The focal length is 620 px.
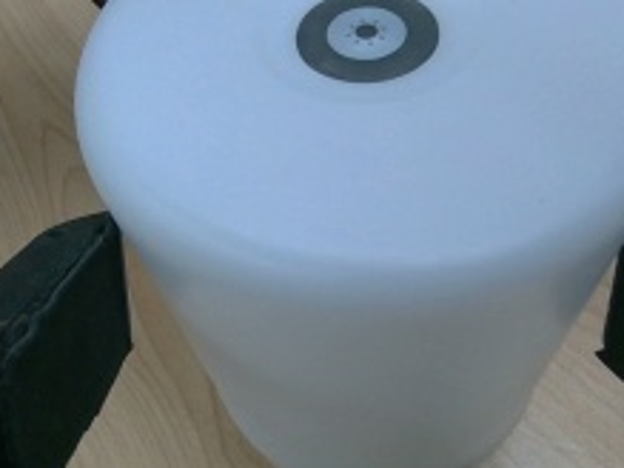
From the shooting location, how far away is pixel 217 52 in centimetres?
7.3

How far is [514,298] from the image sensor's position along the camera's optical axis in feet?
0.209

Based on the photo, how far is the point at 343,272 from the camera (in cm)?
6.0

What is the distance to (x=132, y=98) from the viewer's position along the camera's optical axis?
71 mm

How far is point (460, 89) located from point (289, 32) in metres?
0.022

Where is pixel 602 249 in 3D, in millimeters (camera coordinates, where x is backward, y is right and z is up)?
(-66, 31, -2)

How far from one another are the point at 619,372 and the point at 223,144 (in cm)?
6.9

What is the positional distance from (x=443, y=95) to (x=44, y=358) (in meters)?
0.054

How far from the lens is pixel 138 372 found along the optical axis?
18.8cm

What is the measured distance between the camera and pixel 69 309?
0.250ft

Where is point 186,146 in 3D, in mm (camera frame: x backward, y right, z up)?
(-67, -14, 10)

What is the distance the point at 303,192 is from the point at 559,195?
0.085ft

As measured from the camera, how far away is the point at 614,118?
0.215 ft

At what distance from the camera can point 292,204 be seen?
63mm

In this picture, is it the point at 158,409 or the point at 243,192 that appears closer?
the point at 243,192

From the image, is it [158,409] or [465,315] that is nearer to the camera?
[465,315]

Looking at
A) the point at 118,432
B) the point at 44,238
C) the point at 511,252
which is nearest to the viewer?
the point at 511,252
